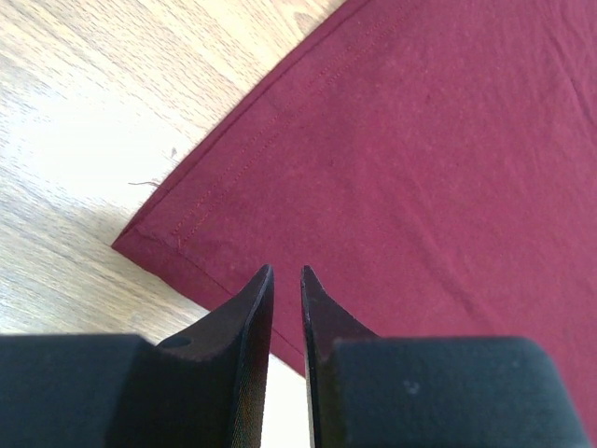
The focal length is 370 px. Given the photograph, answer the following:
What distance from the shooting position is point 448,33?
0.26 meters

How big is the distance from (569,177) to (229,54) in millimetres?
341

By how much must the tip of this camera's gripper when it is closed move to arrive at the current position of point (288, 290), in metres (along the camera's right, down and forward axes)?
(-0.001, 0.017, 0.060)

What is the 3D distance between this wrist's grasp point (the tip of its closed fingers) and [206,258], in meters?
0.06

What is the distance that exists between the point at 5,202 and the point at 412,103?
9.21 inches

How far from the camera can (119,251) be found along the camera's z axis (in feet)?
0.55

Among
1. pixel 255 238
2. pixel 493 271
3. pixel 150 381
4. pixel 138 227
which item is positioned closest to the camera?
pixel 150 381

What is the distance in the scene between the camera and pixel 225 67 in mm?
187

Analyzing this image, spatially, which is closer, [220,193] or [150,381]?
[150,381]

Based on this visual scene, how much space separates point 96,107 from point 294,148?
0.324 ft

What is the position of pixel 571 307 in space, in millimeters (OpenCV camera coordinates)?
(270, 79, 361)

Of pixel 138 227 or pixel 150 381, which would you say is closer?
pixel 150 381

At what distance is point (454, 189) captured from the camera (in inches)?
10.72

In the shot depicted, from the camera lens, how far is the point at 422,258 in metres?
0.26

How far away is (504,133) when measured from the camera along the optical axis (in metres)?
0.30

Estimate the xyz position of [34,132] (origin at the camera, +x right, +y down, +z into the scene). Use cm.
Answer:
(-11.1, -4.0, 15.0)

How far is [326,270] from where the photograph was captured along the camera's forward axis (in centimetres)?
22.0

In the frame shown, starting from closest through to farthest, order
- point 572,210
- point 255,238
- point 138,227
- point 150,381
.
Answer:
point 150,381 < point 138,227 < point 255,238 < point 572,210

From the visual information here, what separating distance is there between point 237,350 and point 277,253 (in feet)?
0.43

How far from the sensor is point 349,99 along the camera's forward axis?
22.2cm

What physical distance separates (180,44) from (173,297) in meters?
0.12

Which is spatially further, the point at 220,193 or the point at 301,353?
the point at 301,353

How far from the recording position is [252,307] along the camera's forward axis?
0.10 m

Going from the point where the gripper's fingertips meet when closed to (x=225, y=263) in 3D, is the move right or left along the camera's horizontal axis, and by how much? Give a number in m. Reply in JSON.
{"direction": "left", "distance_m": 0.033}

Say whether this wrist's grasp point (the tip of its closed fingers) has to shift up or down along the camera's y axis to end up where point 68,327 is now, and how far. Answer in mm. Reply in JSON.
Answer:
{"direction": "down", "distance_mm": 24}

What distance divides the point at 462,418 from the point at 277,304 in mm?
180

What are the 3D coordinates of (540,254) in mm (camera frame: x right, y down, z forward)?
(219, 24, 331)
